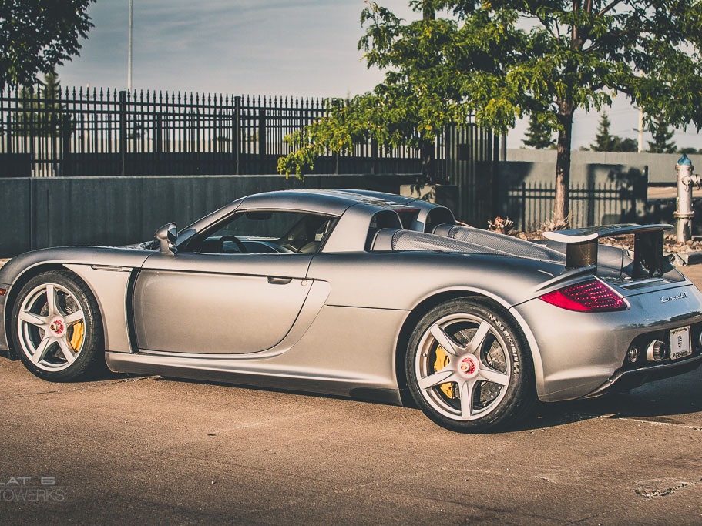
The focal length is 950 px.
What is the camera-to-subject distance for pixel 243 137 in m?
19.3

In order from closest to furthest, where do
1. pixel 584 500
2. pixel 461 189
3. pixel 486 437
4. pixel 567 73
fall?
pixel 584 500
pixel 486 437
pixel 567 73
pixel 461 189

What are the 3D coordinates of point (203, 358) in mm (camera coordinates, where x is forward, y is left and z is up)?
(5701, 893, -576)

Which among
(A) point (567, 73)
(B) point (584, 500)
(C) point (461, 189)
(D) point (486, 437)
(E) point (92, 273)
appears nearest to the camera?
(B) point (584, 500)

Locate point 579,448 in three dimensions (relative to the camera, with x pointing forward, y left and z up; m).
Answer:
(4.77, -1.15, -0.94)

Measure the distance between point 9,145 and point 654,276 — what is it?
12790 millimetres

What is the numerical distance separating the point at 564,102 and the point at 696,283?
7.17 metres

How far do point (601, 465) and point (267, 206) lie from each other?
257 cm

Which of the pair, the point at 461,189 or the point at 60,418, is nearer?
the point at 60,418

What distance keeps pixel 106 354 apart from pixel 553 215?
51.8ft

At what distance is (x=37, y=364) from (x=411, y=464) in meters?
2.88

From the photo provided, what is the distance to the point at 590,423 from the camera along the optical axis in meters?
5.29

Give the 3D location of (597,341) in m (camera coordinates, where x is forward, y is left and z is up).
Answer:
(4.79, -1.25, -0.40)

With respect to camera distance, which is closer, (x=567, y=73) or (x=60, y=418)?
(x=60, y=418)

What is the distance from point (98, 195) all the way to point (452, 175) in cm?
797

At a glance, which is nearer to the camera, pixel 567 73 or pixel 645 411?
pixel 645 411

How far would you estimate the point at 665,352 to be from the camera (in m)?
5.08

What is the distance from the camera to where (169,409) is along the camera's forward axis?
5.50 metres

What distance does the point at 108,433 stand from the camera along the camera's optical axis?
195 inches

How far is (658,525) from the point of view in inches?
144

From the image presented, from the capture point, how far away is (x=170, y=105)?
58.3 ft

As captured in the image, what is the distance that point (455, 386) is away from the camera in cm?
511

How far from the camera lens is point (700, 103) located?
17.0 m
